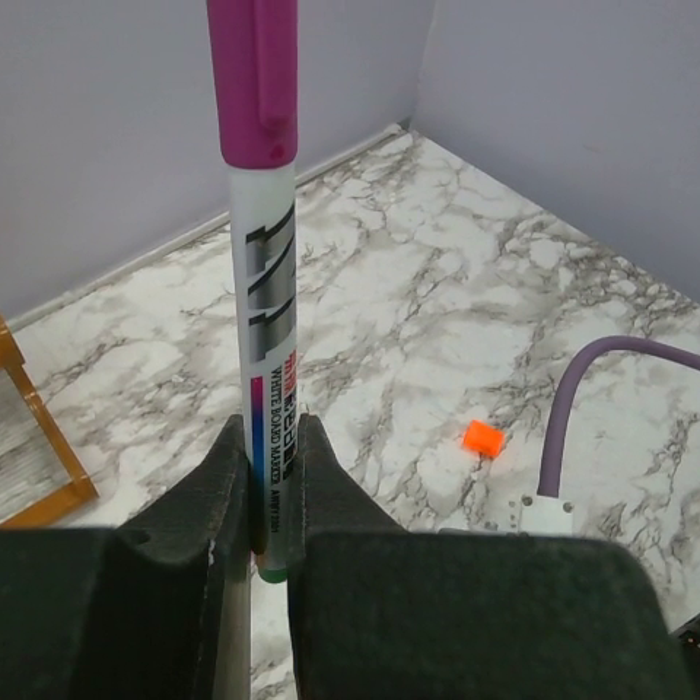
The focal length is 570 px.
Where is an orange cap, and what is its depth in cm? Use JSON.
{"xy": [483, 438], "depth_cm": 50.3}
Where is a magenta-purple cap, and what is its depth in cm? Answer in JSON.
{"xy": [253, 32], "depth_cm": 7.5}
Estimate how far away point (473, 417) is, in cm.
53.1
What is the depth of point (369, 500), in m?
0.090
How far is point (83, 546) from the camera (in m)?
0.036
